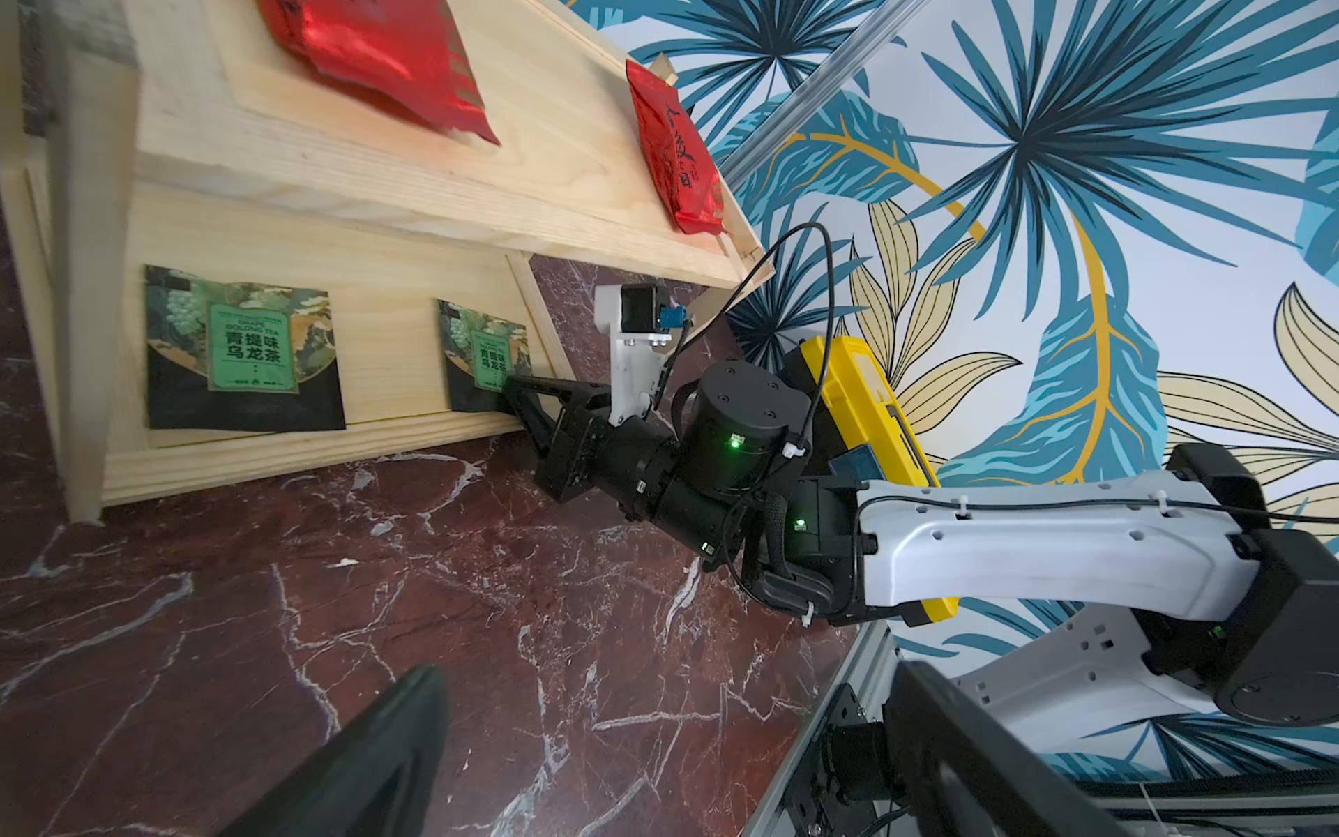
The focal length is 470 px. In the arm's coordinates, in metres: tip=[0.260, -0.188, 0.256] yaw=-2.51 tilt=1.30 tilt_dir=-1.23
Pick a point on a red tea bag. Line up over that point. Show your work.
Red tea bag: at (685, 176)
Where the gripper would land: (302, 777)
Gap right in the picture ≈ 0.018 m
Gap up in the picture ≈ 0.253 m
Picture right, in the arm's axes = (cos(yaw), sin(yaw)) = (cos(-2.51), sin(-2.51)) = (-0.807, -0.590)
Picture up, in the arm's axes = (-sin(yaw), cos(yaw)) = (0.590, -0.807)
Move = gap right × picture right + gap up × picture up = 0.018 × (-0.807, -0.590) + 0.253 × (0.590, -0.807) = (0.135, -0.215) m
New position = tip + move = (0.260, -0.188) + (0.135, -0.215) = (0.395, -0.403) m
Length of the move = √(0.135² + (-0.215)²) = 0.254 m
Already lined up (within 0.02 m)? 0.254 ≥ 0.02, so no
